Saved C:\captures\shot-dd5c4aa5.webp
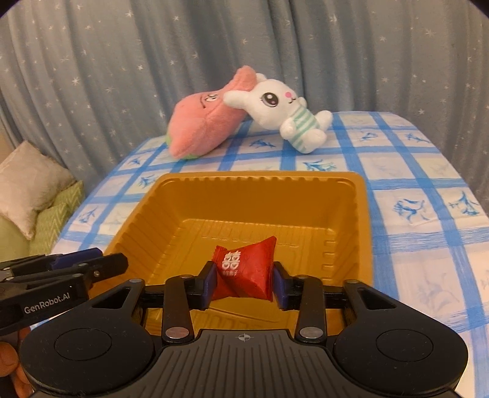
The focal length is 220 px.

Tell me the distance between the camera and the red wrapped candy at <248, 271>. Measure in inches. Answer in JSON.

{"answer_in": 5.0}

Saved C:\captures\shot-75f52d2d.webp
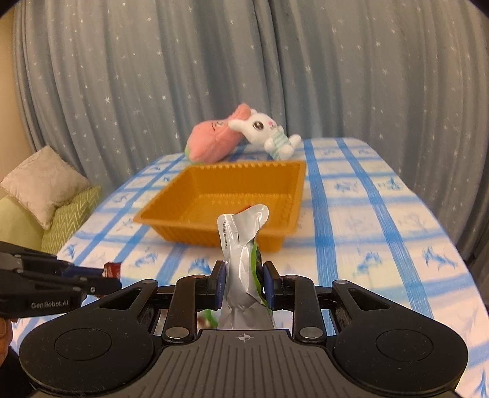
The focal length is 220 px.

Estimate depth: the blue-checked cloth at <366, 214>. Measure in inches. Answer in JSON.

{"answer_in": 14.4}

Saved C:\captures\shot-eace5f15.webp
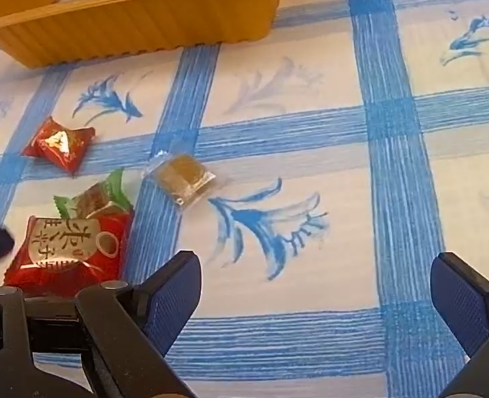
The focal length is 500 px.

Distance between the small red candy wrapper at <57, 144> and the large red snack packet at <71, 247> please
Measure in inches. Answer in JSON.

{"answer_in": 3.6}

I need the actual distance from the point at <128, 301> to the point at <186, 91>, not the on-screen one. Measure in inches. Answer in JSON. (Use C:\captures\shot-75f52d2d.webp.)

{"answer_in": 35.0}

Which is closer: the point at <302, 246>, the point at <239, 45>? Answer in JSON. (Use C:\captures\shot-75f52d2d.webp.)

{"answer": "point at <302, 246>"}

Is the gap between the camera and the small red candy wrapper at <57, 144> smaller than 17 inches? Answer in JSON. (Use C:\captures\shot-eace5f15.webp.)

{"answer": true}

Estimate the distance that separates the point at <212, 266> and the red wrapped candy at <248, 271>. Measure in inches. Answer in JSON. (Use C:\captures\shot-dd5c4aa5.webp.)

{"answer_in": 0.8}

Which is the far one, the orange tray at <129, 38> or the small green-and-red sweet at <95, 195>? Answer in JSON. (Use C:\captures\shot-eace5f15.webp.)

{"answer": "orange tray"}

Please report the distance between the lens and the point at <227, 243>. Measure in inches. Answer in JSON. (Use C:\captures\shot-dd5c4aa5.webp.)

{"answer_in": 11.2}

